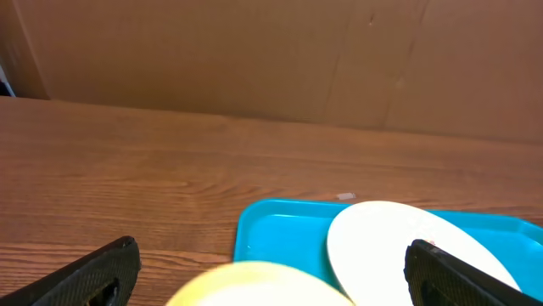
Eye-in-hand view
1. How far away from the viewer does the surface at (53, 260) sit? Use m. Leave out the unit.
0.267
2. Of the two, the surface at (34, 166) and the surface at (195, 248), which is closest to the camera?
surface at (195, 248)
3. Who's farther from the camera here, the surface at (97, 163) or the surface at (308, 103)?
surface at (308, 103)
4. Depth of the surface at (369, 150) from the viewer? Use m. Leave out the unit.
0.552
5. At what distance from the camera does the surface at (87, 147) appear? Use m. Leave out the unit.
0.442
6. Could you tell me how far apart the surface at (34, 166) and the surface at (195, 248) really are? Use m. Leave out the unit.
0.283
